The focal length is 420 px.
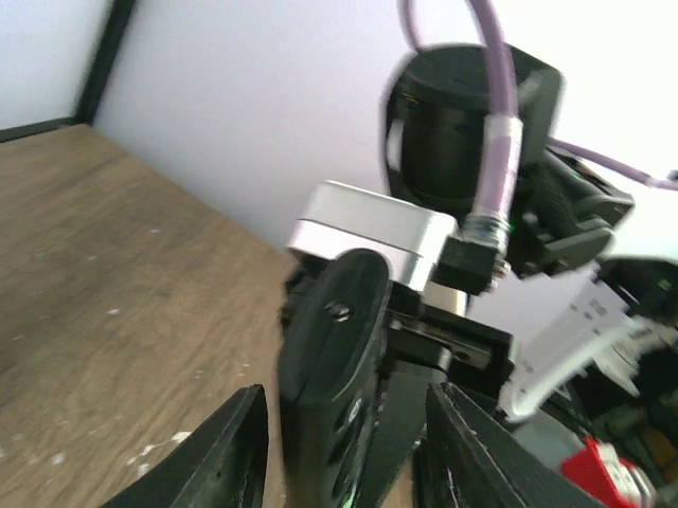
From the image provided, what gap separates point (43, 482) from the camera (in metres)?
0.320

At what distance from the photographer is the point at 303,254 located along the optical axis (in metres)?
0.120

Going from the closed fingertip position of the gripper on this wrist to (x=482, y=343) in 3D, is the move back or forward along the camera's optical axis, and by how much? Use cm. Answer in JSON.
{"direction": "forward", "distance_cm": 7.1}

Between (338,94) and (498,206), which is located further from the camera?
(338,94)

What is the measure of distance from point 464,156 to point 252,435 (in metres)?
0.145

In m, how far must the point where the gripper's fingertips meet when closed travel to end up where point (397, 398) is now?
0.060

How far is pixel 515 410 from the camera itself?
49.7 cm

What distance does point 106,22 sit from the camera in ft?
2.209

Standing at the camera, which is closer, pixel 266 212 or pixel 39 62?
pixel 39 62

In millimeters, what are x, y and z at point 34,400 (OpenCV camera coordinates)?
(-269, 125, 358)

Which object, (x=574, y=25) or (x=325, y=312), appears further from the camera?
(x=574, y=25)

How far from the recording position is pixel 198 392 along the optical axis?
0.458 m

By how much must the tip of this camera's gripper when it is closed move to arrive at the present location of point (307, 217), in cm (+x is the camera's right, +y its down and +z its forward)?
(-1.1, -4.6, 2.6)

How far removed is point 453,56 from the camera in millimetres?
194

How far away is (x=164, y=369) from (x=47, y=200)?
28.5 cm

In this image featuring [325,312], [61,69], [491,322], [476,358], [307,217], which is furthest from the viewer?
[491,322]

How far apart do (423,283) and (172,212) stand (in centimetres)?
64.0

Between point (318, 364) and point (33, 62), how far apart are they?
2.450ft

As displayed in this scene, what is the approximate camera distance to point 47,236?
0.493m

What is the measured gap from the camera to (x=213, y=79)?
0.709 metres

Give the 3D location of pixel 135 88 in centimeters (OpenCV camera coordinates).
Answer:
(-37.1, -30.1, 73.1)

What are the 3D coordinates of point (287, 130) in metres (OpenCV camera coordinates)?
(-0.098, -0.224, 0.731)

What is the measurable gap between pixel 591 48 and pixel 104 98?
81.1 cm

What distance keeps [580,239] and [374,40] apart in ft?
1.813

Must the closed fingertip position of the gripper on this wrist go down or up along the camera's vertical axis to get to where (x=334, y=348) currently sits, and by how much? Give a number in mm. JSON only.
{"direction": "up", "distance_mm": 19}

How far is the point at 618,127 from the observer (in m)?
0.638

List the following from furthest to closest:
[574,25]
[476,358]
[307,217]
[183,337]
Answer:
[574,25], [183,337], [476,358], [307,217]
